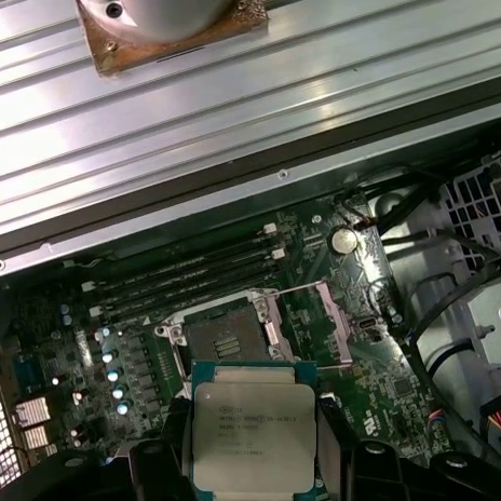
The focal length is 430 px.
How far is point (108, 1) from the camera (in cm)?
34.7
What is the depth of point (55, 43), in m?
0.380
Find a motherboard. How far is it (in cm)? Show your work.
Pixel: (290, 284)
Edge pixels: (12, 411), (402, 324)
Apparent span = sqrt((402 - 12)**2 + (411 - 324)**2) = 400 px
Actual span ~ 30.2 cm
Depth = focal length * actual span / apparent span = 430 * 30.2 / 400 = 32.5 cm
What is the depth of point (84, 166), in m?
0.372
